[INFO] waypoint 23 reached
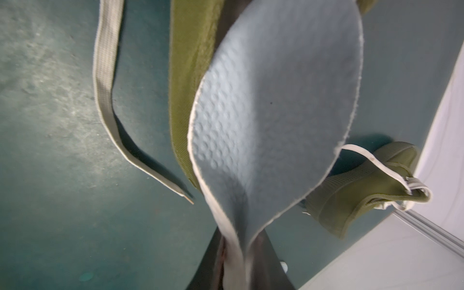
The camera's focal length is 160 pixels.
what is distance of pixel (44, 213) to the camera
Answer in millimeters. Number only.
139
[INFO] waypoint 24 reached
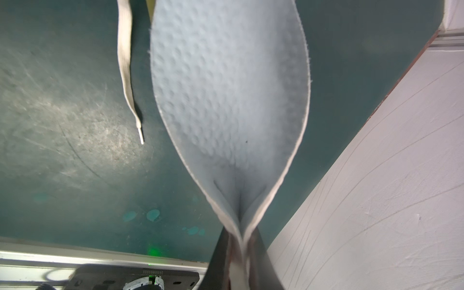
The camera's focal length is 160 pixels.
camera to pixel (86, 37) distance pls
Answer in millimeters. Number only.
145
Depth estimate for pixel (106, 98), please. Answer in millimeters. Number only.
167
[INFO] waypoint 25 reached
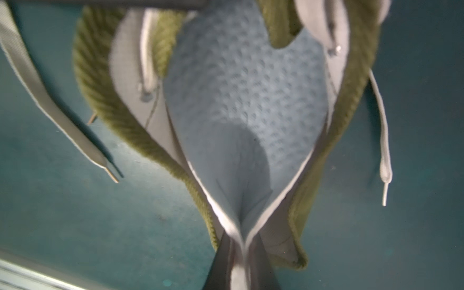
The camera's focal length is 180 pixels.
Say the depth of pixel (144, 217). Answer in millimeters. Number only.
198
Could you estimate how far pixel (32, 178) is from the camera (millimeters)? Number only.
193
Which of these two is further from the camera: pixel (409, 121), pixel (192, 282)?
pixel (192, 282)
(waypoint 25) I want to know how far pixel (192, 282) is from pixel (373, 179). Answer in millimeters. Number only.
233
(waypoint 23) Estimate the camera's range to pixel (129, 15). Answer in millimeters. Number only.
114
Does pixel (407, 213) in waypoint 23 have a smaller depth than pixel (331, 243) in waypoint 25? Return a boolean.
False
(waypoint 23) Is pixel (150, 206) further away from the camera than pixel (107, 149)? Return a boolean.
True
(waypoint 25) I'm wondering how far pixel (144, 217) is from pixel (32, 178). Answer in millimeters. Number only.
124
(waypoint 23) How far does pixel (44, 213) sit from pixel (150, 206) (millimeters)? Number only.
81
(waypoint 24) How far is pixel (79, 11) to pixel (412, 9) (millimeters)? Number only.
544
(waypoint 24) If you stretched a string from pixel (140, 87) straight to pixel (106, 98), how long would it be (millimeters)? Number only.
34
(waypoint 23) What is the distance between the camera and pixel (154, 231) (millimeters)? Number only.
190
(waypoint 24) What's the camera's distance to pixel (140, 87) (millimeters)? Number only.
175
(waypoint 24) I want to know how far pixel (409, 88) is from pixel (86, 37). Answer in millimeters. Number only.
666
